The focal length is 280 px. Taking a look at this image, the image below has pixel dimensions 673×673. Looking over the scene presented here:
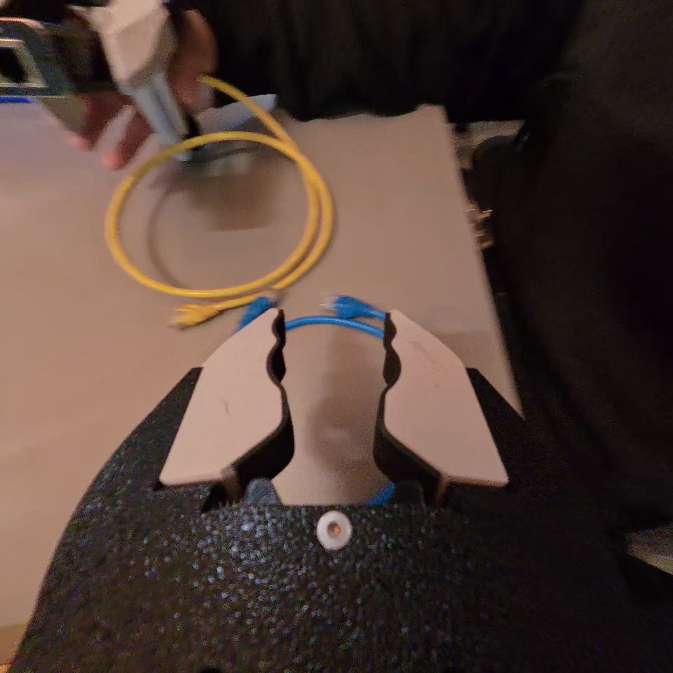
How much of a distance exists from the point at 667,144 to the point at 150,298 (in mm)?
357

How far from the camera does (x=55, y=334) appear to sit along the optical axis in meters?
0.235

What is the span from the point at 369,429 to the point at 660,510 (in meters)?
0.211

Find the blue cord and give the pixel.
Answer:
(329, 321)

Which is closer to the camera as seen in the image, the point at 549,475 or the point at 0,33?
the point at 549,475

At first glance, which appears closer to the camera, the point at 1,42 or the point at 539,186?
the point at 1,42

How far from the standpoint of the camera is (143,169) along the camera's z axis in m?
0.248

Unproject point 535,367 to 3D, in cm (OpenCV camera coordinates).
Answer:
(15.9, 2.5, 22.7)

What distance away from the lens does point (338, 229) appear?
24.5 centimetres

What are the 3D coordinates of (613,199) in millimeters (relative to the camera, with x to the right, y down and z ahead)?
(178, -88, 182)

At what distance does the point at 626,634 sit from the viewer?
42mm

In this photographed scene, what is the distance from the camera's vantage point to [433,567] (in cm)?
4.5

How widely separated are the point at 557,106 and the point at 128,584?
346mm

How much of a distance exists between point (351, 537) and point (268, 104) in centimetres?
36.4

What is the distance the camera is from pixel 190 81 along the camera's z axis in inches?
8.00

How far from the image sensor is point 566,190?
8.24 inches

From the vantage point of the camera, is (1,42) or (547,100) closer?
(1,42)

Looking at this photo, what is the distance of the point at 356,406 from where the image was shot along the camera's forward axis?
20.7 cm
